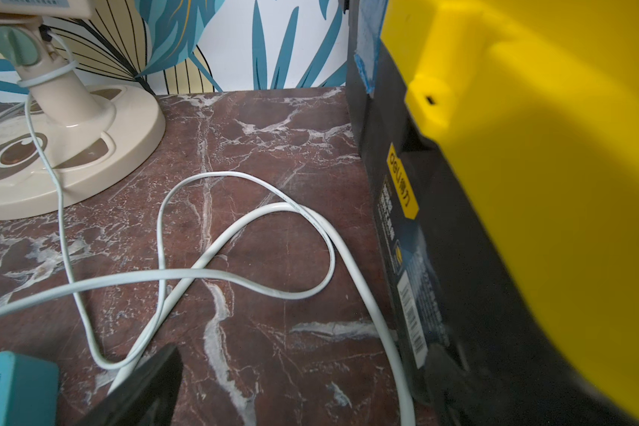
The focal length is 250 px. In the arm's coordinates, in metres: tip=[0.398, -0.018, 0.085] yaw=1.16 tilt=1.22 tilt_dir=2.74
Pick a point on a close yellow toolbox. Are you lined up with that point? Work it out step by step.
Close yellow toolbox: at (553, 185)
Going straight down, the gripper lands at: (306, 396)
Error right in the picture ≈ 0.053 m
Error up in the picture ≈ 0.011 m
Picture right, in the arm's axes = (cos(yaw), sin(yaw)) = (cos(1.16), sin(1.16)) = (0.399, 0.917)
Picture up, in the arm's axes = (-sin(yaw), cos(yaw)) = (-0.917, 0.399)
Move = error right × picture right + error up × picture up = 0.053 × (0.399, 0.917) + 0.011 × (-0.917, 0.399) = (0.011, 0.053) m
Target = tip + move = (0.398, -0.018) + (0.011, 0.053) = (0.409, 0.035) m
Length of the move = √(0.011² + 0.053²) = 0.054 m
Lined up (within 0.02 m)? 0.054 ≥ 0.02, so no
